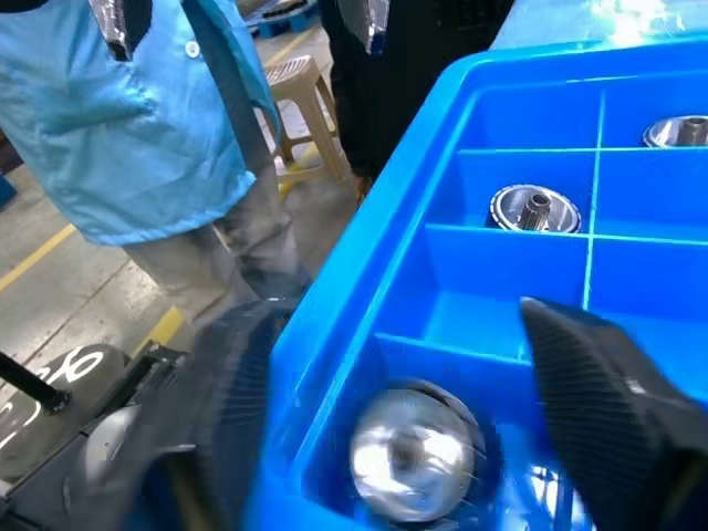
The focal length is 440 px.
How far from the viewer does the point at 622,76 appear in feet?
0.606

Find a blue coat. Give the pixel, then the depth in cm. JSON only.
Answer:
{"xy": [167, 112], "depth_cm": 58.2}

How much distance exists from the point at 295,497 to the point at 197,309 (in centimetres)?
80.6

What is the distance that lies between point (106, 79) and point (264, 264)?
0.504 metres

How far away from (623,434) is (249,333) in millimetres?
63

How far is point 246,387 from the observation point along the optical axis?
0.075 meters

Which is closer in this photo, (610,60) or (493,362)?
(493,362)

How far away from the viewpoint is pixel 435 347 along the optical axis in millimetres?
120

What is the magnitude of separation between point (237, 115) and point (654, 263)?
0.690 meters

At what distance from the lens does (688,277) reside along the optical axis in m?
0.129

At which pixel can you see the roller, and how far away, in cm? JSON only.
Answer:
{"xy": [416, 454], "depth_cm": 9.9}

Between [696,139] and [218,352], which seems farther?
[696,139]

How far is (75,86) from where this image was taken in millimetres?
501

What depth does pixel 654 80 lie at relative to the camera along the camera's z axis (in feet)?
0.592

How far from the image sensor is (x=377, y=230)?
141 mm

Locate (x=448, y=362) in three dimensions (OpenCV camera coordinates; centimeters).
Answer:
(2.8, 2.6, 12.1)

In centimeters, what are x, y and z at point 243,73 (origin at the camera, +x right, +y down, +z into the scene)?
(-16.3, -30.9, 68.3)

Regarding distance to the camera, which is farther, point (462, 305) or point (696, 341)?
point (462, 305)

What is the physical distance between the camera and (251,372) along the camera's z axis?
0.079 metres
